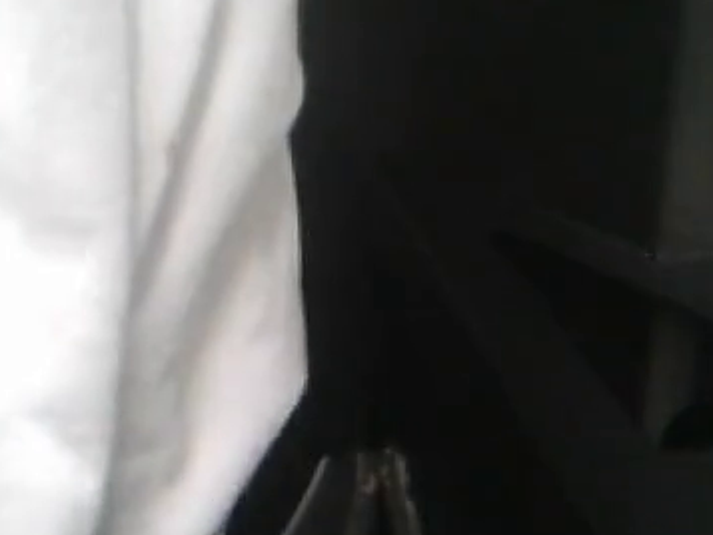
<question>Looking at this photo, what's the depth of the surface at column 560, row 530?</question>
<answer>0.164 m</answer>
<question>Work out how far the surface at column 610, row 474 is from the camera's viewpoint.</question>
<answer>0.168 m</answer>
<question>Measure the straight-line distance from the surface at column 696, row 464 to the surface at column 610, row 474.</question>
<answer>0.018 m</answer>
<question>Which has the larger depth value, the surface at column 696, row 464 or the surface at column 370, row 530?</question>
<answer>the surface at column 696, row 464</answer>
